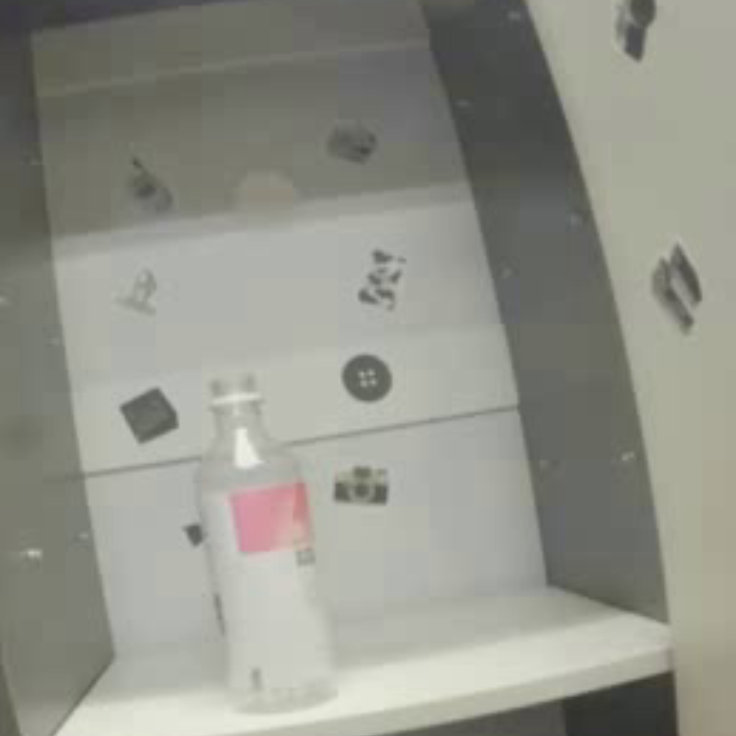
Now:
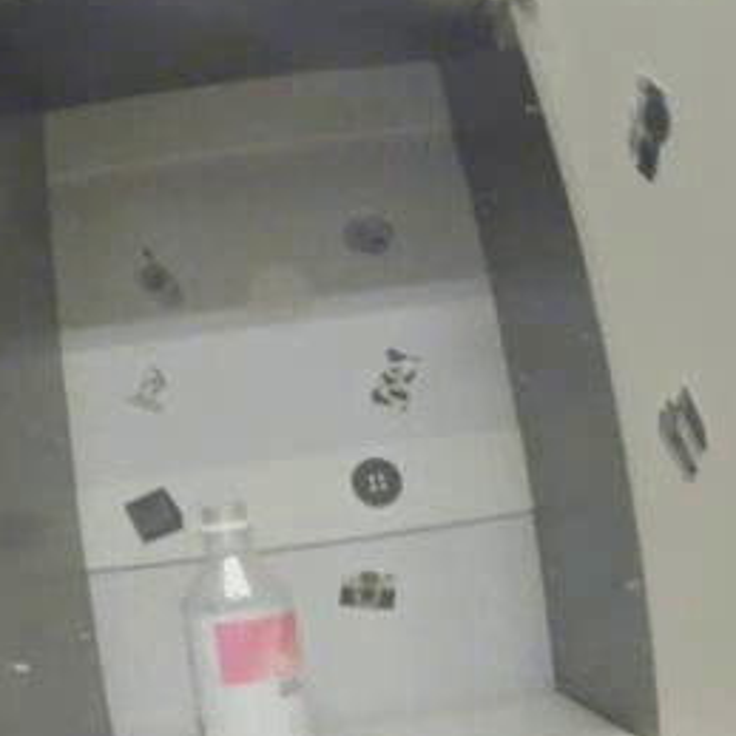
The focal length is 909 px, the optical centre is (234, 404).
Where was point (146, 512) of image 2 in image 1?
[141, 413]
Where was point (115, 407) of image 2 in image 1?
[107, 311]
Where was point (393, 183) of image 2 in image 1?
[375, 95]
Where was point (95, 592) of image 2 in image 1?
[92, 494]
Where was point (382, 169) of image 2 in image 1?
[363, 82]
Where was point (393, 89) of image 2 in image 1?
[373, 8]
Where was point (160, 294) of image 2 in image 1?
[150, 201]
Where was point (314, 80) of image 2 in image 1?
[296, 2]
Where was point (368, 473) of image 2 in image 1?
[357, 369]
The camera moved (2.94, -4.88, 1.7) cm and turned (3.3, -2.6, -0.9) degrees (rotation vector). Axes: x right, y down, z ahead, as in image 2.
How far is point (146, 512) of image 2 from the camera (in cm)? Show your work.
Match in image 1: (141, 413)
Lens distortion: too large to triangulate
Estimated depth ~ 78.1 cm
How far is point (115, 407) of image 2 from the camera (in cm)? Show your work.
Match in image 1: (107, 311)
Lens distortion: too large to triangulate
Estimated depth ~ 79.4 cm
